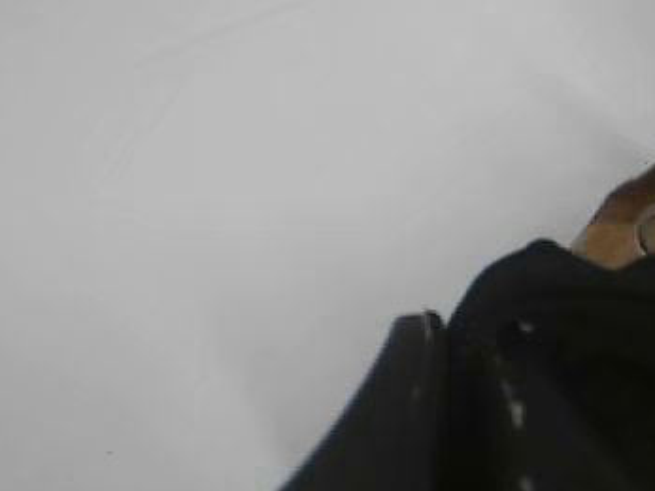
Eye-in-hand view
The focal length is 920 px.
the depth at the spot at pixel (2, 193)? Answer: About 0.415 meters from the camera.
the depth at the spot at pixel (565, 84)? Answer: About 0.422 meters from the camera.
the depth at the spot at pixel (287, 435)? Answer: About 0.342 meters from the camera.
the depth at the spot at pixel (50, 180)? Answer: About 0.418 meters from the camera.
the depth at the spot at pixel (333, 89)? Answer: About 0.433 meters from the camera.
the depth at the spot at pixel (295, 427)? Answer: About 0.343 meters from the camera.
